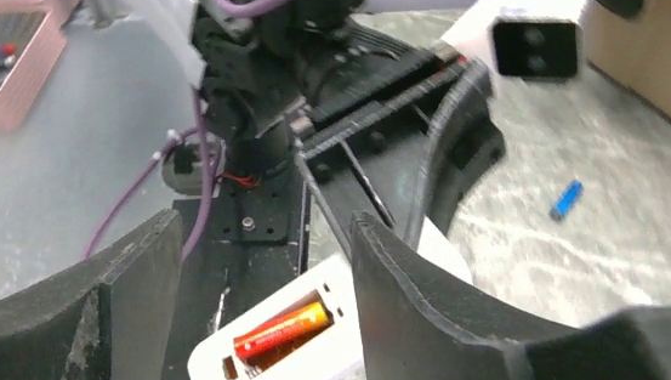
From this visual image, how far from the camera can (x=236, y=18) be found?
0.339 metres

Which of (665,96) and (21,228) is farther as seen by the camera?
(665,96)

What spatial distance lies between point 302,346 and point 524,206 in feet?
1.075

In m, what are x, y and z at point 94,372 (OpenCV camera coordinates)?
(-0.039, 0.029, 0.082)

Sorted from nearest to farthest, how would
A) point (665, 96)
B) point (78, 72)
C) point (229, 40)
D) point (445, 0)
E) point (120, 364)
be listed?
point (120, 364)
point (229, 40)
point (665, 96)
point (78, 72)
point (445, 0)

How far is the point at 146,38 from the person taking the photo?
2.194 feet

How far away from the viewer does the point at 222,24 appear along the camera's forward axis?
0.341 m

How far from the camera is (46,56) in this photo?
62.3 cm

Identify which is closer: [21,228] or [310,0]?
[310,0]

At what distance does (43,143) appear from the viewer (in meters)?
0.562

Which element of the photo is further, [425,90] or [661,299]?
[661,299]

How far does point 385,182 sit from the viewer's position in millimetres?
246

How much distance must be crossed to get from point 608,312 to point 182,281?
344 mm

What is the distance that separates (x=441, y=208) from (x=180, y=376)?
25.9 centimetres

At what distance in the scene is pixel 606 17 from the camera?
1.778ft

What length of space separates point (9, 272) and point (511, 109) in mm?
524

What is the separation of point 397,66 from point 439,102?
29 millimetres

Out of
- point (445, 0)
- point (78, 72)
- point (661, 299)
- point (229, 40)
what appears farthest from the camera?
point (445, 0)

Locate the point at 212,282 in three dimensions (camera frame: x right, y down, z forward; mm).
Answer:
(-107, 79, 453)

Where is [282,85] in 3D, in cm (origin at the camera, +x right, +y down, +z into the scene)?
(-4.0, -7.7, 38.1)

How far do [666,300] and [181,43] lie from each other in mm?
434

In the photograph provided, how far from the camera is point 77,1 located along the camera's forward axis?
2.355ft

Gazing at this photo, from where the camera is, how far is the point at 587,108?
566 millimetres
